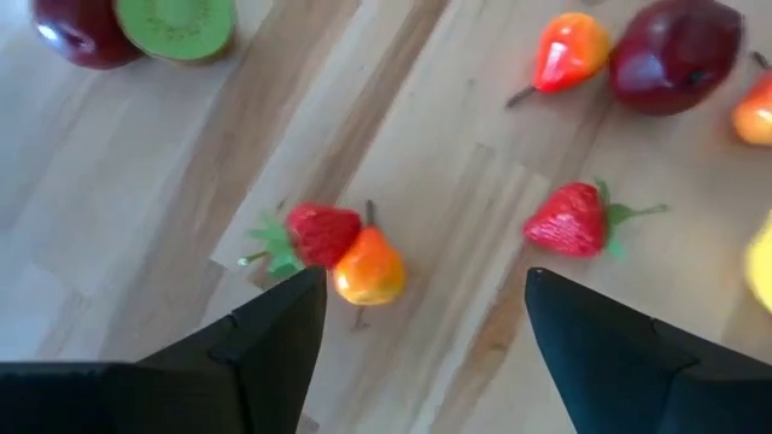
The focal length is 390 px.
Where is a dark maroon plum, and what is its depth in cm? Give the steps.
Pixel: (676, 51)
Endpoints: (626, 30), (723, 79)
Size in pixels = √((723 - 626)² + (79 - 30)²) = 109 px
Physical size ≈ 4.2 cm
Distance from the camera = focal length · physical size / size in pixels = 390 · 4.2 / 109 = 15.0 cm
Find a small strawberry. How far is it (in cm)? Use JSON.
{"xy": [316, 232], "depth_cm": 16.6}
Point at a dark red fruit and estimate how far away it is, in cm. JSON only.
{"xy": [82, 29], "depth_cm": 18.1}
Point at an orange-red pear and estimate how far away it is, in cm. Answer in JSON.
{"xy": [567, 51], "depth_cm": 17.5}
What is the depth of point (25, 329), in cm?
19.7
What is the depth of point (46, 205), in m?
0.207
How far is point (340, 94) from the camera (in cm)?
20.4
